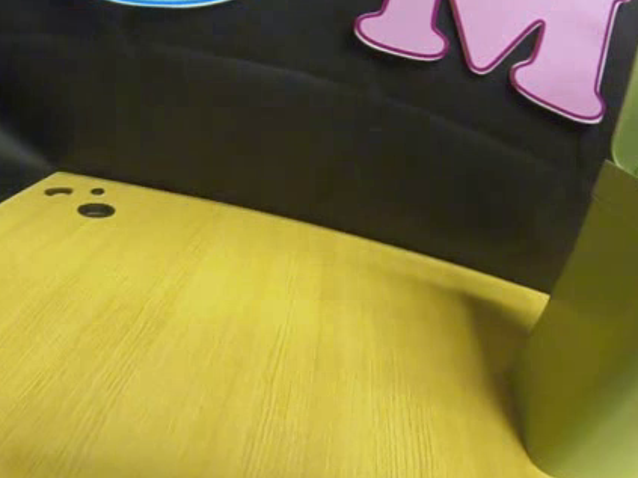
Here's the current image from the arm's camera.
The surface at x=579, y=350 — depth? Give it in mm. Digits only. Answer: 391
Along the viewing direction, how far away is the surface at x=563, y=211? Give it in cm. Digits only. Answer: 66.7
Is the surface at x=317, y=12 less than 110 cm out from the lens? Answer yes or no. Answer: yes
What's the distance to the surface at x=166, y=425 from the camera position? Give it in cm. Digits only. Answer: 31.9
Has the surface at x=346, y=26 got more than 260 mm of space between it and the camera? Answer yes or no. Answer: yes
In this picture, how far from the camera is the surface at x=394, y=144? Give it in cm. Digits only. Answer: 64.5
